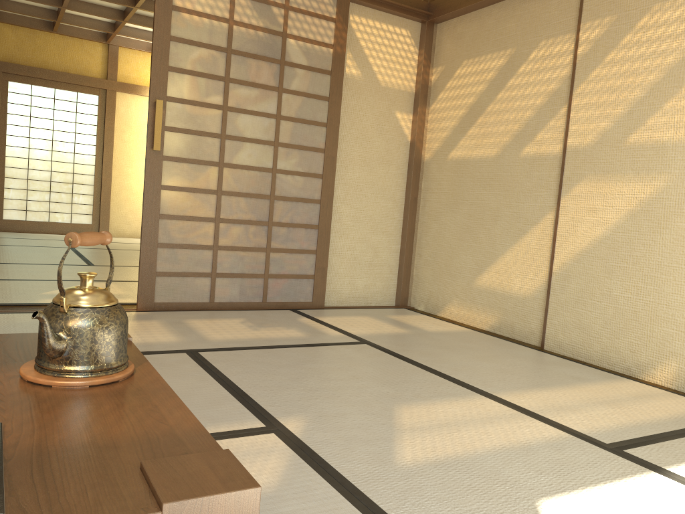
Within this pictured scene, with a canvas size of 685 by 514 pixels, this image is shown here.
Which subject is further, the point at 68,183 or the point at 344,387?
the point at 68,183

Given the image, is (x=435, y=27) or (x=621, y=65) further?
(x=435, y=27)

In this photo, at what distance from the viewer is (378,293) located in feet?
15.4

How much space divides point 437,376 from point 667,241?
136cm

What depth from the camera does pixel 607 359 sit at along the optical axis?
3219mm

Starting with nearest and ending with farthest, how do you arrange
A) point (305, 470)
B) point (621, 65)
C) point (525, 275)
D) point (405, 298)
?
point (305, 470), point (621, 65), point (525, 275), point (405, 298)

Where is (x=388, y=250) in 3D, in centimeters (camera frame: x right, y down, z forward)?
(37, -5, 471)

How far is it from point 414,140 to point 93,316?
149 inches

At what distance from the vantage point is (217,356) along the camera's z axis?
9.02 ft

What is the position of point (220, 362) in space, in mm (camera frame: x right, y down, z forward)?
(-546, 471, 2654)

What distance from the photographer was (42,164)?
341 inches

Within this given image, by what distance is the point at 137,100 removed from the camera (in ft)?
30.2

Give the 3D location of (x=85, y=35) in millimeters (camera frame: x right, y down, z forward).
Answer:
(-3757, -3248, 8689)

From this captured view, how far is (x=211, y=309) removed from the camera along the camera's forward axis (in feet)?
12.8

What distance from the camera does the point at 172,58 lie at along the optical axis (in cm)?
362

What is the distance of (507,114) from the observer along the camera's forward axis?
3.95m

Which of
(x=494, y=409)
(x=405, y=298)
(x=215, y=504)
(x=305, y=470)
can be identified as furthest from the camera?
(x=405, y=298)

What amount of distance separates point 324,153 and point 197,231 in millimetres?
1063

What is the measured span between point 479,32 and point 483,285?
179 cm

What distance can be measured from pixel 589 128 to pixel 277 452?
8.60ft

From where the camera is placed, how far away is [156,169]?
3.63 meters

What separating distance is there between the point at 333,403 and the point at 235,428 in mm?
451
